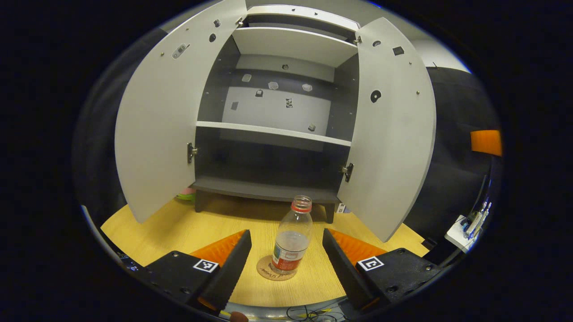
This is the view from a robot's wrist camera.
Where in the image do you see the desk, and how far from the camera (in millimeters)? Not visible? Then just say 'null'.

(x=179, y=228), 323 mm

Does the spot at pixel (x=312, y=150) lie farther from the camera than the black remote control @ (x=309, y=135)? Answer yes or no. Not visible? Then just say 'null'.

null

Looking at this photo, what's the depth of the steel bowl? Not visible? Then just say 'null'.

null

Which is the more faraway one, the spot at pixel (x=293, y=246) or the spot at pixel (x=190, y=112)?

The spot at pixel (x=190, y=112) lies farther out.

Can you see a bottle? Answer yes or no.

yes

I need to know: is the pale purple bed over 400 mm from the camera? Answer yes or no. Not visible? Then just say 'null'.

null

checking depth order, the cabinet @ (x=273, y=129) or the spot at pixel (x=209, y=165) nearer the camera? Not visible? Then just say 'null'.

Going with the cabinet @ (x=273, y=129).

